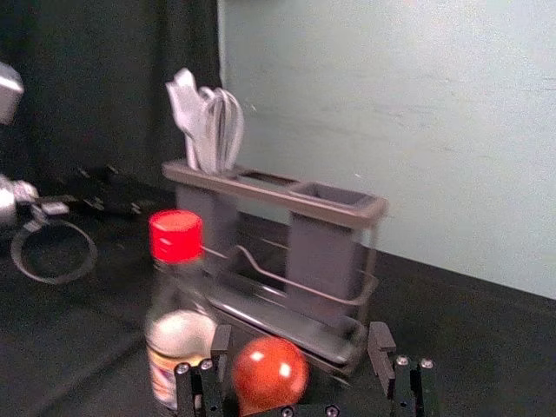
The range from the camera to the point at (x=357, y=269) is 319 mm.
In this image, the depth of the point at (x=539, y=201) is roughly 678 mm.
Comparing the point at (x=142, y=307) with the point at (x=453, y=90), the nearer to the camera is the point at (x=142, y=307).
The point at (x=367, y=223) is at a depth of 265 mm.
